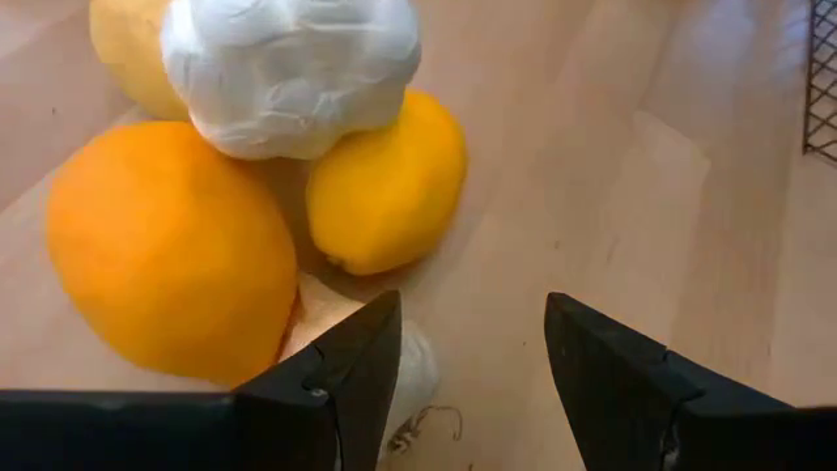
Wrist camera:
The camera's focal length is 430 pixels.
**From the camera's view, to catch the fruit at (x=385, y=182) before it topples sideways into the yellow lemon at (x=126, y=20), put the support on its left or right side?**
left

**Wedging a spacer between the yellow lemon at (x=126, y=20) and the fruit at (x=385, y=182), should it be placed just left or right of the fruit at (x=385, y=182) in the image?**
left

